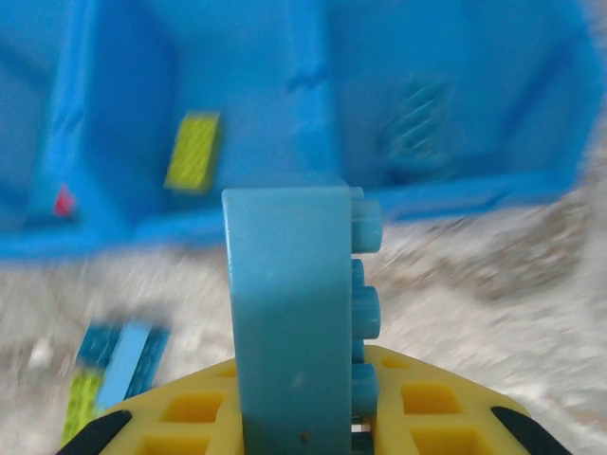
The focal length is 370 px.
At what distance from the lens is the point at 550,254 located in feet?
0.88

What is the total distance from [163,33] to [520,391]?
41.5 cm

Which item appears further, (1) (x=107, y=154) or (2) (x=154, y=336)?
(2) (x=154, y=336)

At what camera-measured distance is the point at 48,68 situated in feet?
1.27

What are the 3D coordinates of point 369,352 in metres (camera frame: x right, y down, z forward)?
(0.015, 0.029, 0.086)

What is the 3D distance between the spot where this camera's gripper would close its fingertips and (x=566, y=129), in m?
0.21

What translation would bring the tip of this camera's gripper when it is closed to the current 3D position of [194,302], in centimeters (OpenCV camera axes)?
(-9.1, 2.6, 20.9)

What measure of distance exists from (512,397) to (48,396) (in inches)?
13.98

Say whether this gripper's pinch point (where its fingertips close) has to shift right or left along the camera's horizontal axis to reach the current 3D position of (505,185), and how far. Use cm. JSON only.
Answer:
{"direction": "right", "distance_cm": 12.5}

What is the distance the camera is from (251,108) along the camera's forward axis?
339 millimetres

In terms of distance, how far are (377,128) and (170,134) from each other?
18.5 cm

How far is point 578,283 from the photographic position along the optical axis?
0.848ft

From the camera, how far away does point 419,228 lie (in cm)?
28.8

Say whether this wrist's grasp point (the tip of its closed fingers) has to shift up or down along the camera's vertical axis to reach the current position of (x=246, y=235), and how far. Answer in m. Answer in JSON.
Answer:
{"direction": "up", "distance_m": 0.034}

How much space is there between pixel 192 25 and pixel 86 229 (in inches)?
8.64

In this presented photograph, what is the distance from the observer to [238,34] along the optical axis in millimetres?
360

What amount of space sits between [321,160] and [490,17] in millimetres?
196

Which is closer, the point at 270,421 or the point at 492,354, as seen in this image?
the point at 270,421

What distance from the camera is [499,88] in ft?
0.91

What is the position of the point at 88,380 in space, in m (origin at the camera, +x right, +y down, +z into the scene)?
(-0.170, 0.120, 0.289)

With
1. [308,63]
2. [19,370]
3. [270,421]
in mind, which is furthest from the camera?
[19,370]

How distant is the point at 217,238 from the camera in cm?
27.7

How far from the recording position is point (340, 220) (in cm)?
5.7

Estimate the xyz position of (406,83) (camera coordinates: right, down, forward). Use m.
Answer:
(0.078, -0.110, 0.282)

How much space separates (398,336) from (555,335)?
106 mm

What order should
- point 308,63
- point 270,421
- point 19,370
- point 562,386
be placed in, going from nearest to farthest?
point 270,421 → point 308,63 → point 562,386 → point 19,370

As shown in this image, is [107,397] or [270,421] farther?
[107,397]
